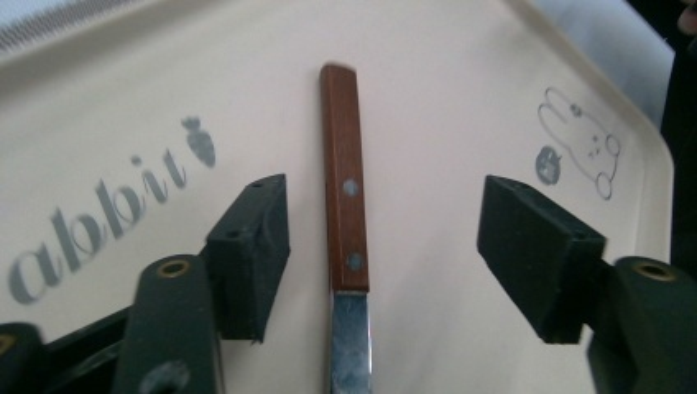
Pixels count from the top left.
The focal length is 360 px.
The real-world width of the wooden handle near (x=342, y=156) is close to 1.4 centimetres.
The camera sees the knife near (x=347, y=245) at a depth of 12.8 centimetres.
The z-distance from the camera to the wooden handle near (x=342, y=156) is 14.1 centimetres.
